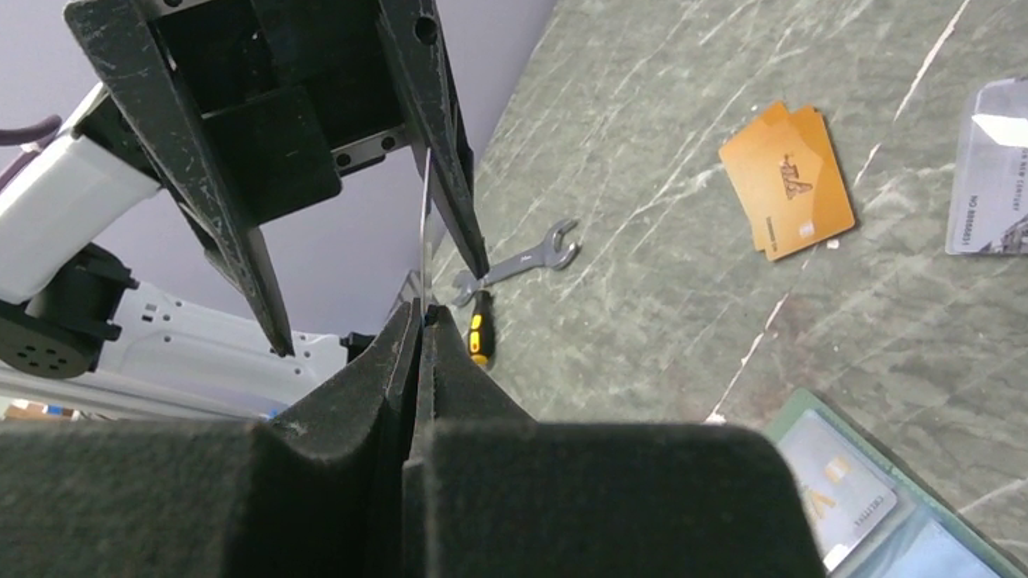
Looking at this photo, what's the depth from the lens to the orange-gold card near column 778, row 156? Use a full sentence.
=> In this image, the depth of the orange-gold card near column 778, row 156 is roughly 39.5 cm.
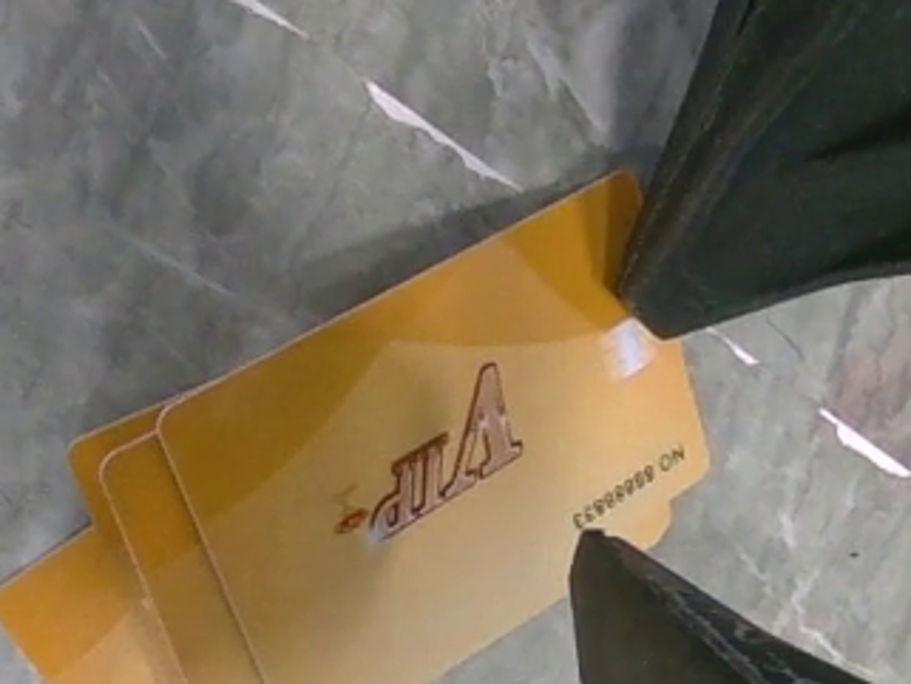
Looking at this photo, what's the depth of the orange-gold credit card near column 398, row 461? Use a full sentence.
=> In this image, the depth of the orange-gold credit card near column 398, row 461 is roughly 18.5 cm.
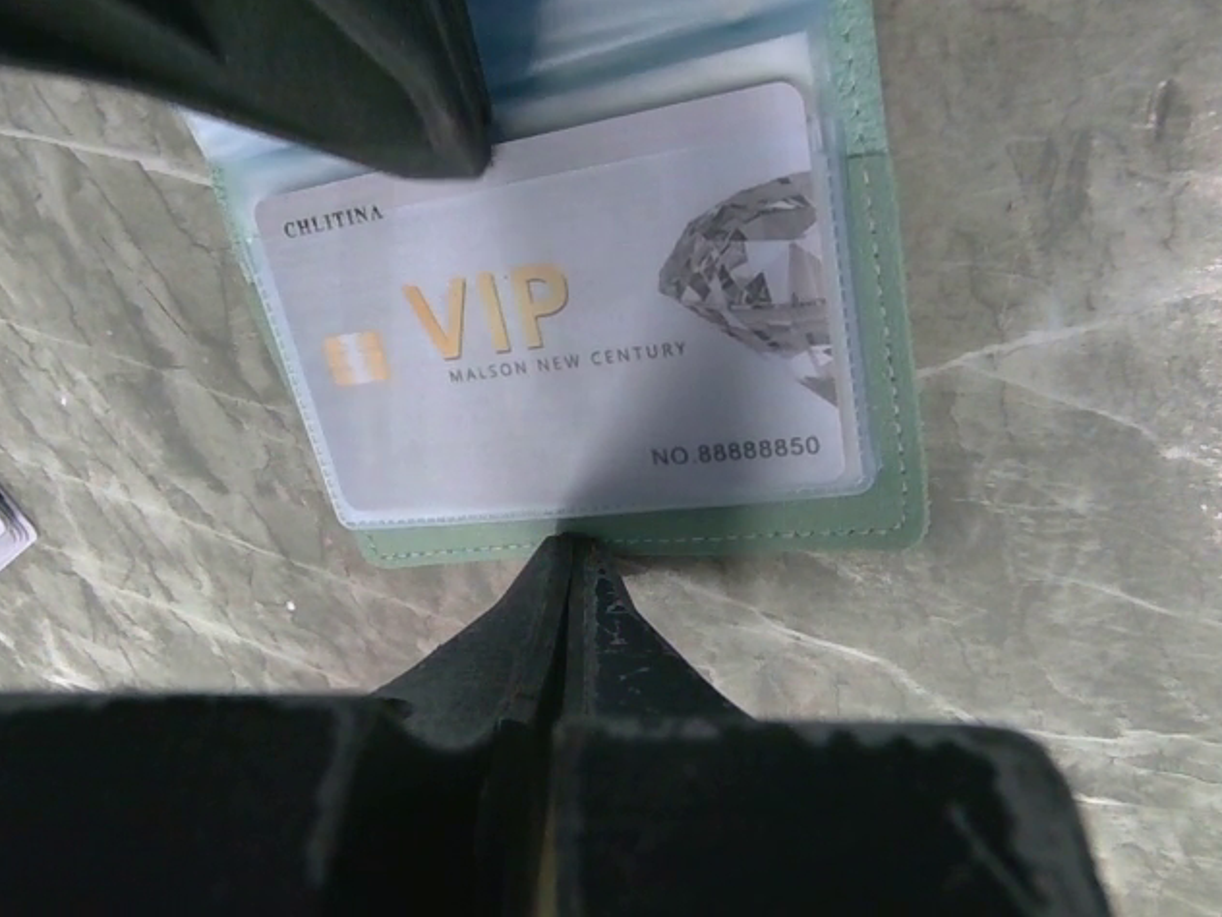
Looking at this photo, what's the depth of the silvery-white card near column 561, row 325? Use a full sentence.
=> In this image, the depth of the silvery-white card near column 561, row 325 is roughly 12.6 cm.
